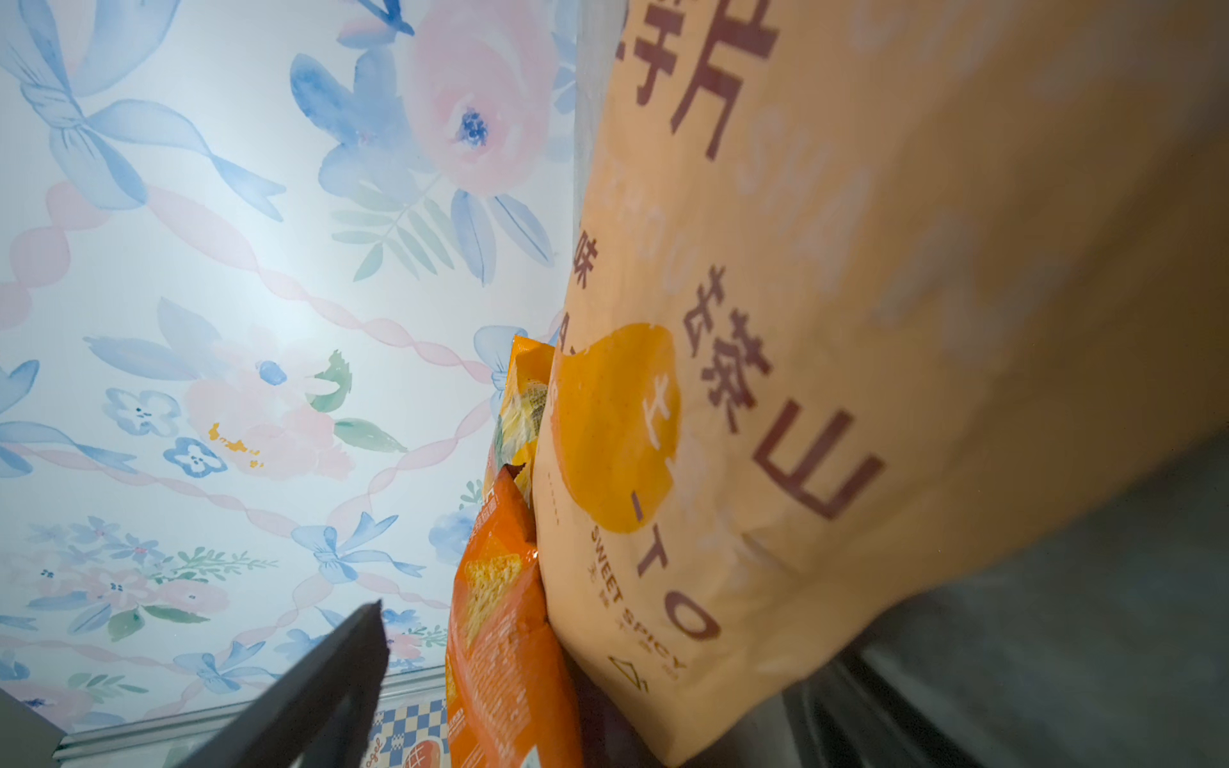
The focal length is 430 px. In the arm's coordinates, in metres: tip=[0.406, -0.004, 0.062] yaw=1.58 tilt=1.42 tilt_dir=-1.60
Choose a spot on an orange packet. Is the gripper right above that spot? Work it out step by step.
Orange packet: pixel (506, 632)
Going straight down, the gripper lands at: (655, 617)
Error right in the image ≈ -0.049 m
Error up in the image ≈ -0.060 m
Image right, in the arm's axes = (cos(yaw), sin(yaw)) = (cos(1.58), sin(1.58)) = (-0.009, 1.000)
Image up, in the arm's axes = (-sin(yaw), cos(yaw)) = (-1.000, -0.009)
Move = error right × image right + error up × image up = -0.049 × (-0.009, 1.000) + (-0.060) × (-1.000, -0.009) = (0.060, -0.048) m
Goal = tip + move = (0.406, -0.004) + (0.060, -0.048) = (0.466, -0.052) m
Distance to move = √(0.060² + (-0.048)²) = 0.077 m
Lined up (within 0.02 m)? 0.077 ≥ 0.02, so no
